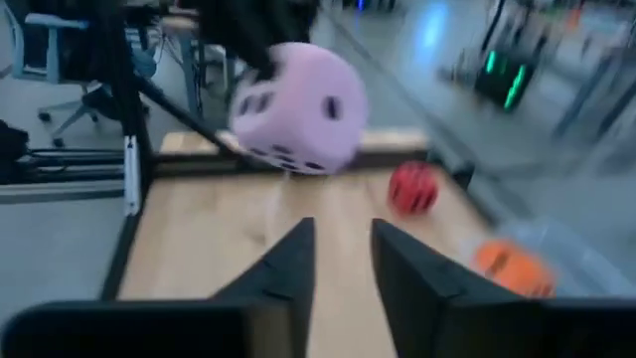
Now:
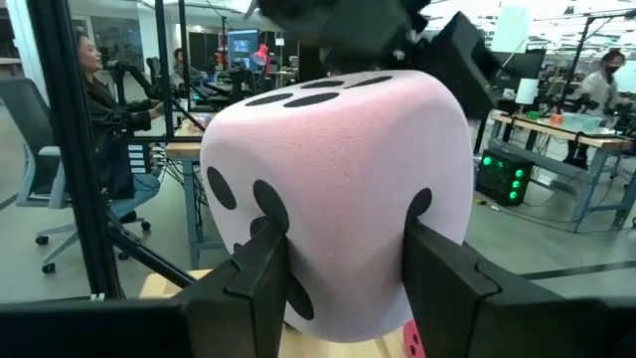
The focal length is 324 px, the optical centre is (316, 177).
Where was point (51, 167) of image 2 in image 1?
[40, 38]
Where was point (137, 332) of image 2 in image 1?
on the gripper
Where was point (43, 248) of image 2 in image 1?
[47, 124]
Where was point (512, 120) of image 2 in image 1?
[527, 16]
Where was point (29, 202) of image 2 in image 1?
[25, 75]
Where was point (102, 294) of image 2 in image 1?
[135, 138]
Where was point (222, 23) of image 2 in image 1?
out of view
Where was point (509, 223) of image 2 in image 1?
[500, 124]
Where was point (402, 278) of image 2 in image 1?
on the gripper
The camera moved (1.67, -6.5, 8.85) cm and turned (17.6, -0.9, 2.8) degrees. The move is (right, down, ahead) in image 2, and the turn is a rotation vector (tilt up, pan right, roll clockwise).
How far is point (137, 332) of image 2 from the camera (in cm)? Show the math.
Same point in image 1: it moves with the camera, so can't triangulate
Estimated depth ≈ 3.5 cm
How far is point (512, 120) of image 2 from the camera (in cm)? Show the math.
Same point in image 1: (527, 16)
Lens distortion: small
Without the rotation = (527, 16) rotated by (-17.6, 0.9, -2.8) degrees = (508, 117)
Shift in x = 508 − 512 = -4 px, too small to triangulate
Estimated depth ≈ 353.6 cm
